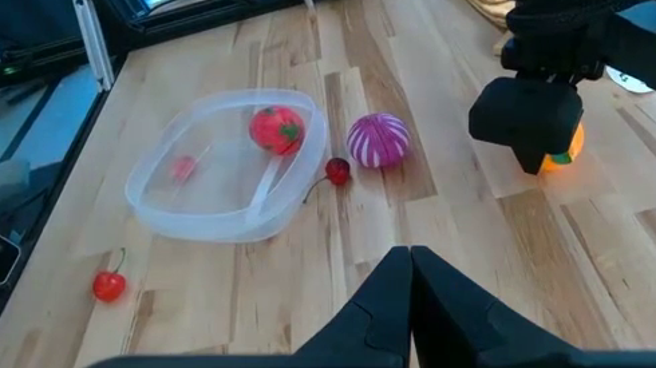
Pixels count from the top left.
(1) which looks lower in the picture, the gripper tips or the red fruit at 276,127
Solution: the gripper tips
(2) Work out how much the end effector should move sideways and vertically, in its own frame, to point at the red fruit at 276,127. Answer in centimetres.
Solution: left by 10.4 cm, down by 3.6 cm
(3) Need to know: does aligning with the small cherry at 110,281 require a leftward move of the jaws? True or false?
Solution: true
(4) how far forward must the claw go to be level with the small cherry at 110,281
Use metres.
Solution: 0.217 m
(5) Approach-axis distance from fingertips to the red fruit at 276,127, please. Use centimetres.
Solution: 32.1 cm
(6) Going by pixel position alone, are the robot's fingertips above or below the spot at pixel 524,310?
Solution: above
